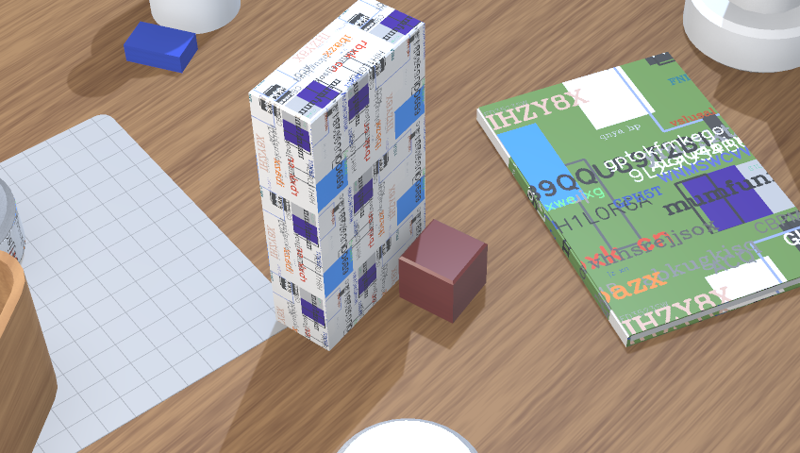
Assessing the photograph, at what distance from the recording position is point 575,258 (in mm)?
827

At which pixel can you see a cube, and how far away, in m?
(442, 270), 0.787 m

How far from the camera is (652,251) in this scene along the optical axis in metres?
0.83

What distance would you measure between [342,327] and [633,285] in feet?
0.53

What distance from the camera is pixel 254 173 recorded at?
888 millimetres

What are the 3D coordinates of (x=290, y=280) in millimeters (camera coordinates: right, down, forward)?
(-57, 28, 773)

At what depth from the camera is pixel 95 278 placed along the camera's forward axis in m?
0.83

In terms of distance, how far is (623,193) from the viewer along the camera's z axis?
2.816ft

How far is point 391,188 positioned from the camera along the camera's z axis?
769 millimetres

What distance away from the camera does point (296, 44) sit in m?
0.97

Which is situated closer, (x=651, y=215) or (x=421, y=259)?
(x=421, y=259)

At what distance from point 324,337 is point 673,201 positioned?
220 millimetres

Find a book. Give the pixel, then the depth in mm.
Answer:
(649,195), 857 mm

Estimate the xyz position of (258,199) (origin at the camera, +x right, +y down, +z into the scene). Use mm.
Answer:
(-83, -16, 873)

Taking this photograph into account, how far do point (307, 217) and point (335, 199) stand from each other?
0.64 inches

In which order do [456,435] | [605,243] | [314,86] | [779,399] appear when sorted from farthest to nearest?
[605,243] > [779,399] > [314,86] > [456,435]

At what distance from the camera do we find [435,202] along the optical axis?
869mm

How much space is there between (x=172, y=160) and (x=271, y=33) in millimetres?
129

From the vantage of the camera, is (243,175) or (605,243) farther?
(243,175)
